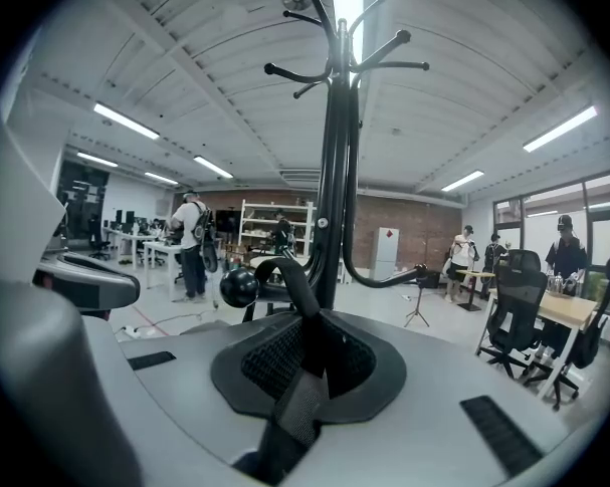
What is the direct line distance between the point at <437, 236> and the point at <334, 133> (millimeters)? 4835 millimeters
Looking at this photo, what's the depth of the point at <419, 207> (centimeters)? 356.1 centimeters
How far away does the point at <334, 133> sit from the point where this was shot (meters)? 0.178 meters
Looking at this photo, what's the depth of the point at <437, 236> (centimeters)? 337.0 centimeters
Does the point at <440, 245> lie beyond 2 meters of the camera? Yes
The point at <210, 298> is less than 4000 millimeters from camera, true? Yes
